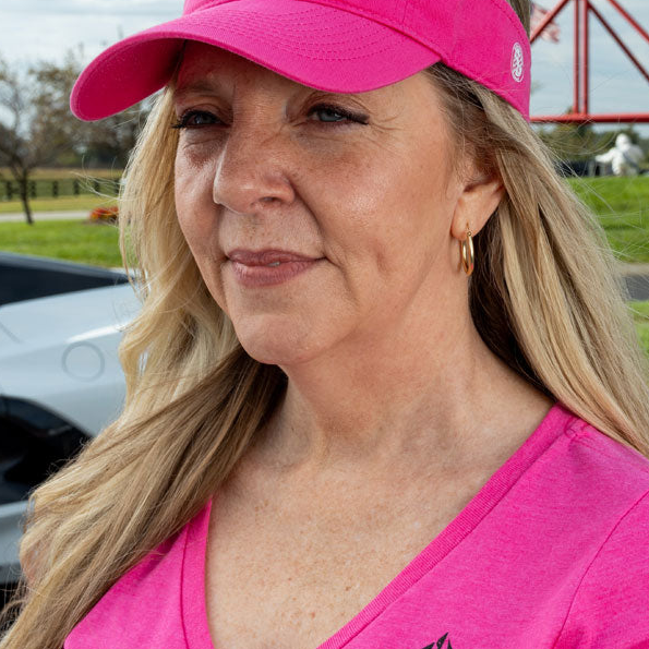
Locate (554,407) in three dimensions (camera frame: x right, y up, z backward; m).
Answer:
(0.30, -0.11, -1.56)

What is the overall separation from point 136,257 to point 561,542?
1.05 meters

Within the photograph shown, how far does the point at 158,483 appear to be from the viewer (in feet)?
5.73

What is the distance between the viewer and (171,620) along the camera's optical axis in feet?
4.90

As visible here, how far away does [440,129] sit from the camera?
150 centimetres

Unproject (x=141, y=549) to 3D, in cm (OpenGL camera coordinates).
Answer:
(-25, -31, -165)

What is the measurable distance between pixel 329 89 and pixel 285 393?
0.65 m

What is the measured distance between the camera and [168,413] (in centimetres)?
192

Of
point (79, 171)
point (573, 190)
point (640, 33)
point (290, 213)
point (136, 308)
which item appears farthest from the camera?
point (640, 33)

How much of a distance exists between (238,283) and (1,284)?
3.57 m

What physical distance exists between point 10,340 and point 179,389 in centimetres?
285

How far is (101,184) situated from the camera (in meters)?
2.38

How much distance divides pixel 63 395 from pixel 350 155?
3.29m

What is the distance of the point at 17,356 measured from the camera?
15.1 feet

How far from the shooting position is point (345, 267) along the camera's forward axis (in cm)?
145

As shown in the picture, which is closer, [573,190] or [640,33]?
[573,190]

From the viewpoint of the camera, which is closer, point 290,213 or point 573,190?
point 290,213

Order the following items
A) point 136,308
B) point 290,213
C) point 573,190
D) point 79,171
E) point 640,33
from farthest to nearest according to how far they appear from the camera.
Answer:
point 640,33 > point 136,308 > point 79,171 > point 573,190 > point 290,213

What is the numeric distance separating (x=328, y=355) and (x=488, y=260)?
0.98ft

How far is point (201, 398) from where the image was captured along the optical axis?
1901 millimetres

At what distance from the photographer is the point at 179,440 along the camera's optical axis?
5.99 feet

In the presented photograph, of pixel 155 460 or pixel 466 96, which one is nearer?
pixel 466 96

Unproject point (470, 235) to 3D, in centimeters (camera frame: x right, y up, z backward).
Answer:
(19, 12, -162)
